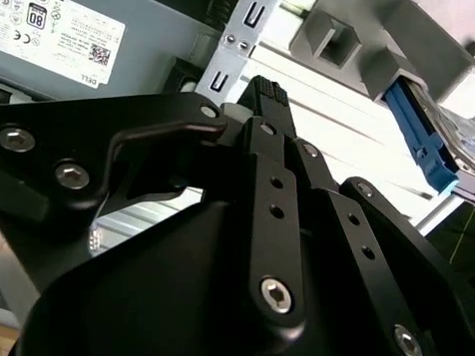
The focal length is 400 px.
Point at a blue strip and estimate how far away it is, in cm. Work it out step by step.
Pixel: (425, 145)
Opposite edges: (407, 145), (435, 131)
Span in the image = sqrt((435 - 407)**2 + (145 - 131)**2) = 31 px
Real span ~ 2.2 cm
Distance = focal length * real span / span in the image = 400 * 2.2 / 31 = 28.4 cm
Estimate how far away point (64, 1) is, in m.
0.192
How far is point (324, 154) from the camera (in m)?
0.434
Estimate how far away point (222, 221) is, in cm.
8.6
